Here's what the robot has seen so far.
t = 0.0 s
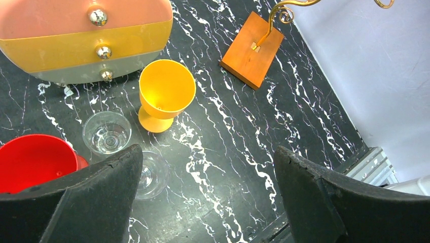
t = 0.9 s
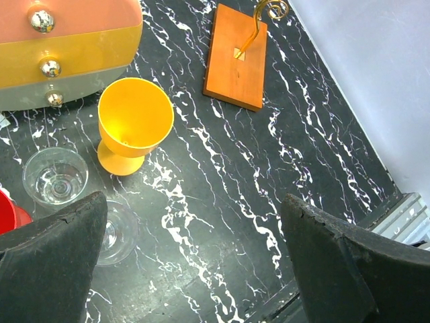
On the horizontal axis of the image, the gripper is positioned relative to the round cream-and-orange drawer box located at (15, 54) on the right.
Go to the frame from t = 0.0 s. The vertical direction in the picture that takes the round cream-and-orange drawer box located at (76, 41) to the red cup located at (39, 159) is down.
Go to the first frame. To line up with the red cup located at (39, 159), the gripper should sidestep left.
